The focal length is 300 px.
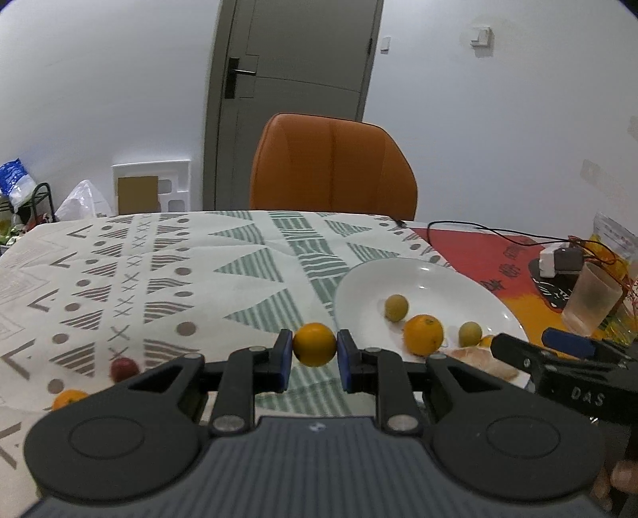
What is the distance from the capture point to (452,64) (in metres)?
0.895

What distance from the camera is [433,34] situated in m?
0.941

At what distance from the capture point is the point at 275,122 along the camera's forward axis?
0.657 meters

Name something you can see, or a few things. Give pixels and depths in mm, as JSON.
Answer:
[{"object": "orange", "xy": [314, 344], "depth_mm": 135}, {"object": "plate", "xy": [359, 279], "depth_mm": 298}]

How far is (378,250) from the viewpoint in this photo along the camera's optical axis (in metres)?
0.427

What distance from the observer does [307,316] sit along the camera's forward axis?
0.285 metres

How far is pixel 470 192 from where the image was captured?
954 millimetres

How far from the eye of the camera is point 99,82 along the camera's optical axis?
101.7cm

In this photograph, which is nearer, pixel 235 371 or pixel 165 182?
pixel 235 371

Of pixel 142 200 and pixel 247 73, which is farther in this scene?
pixel 142 200

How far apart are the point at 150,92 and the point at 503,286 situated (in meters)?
1.684

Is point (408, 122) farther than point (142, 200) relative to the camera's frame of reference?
No

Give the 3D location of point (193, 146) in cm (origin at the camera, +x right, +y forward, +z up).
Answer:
(-66.5, 141.8, 64.8)

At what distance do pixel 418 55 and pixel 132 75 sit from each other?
143.2cm

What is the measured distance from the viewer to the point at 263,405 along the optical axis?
7.77 inches

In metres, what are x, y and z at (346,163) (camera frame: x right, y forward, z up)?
(0.081, 0.775, 0.281)

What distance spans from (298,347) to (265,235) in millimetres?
288

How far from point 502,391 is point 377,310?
23.5 centimetres
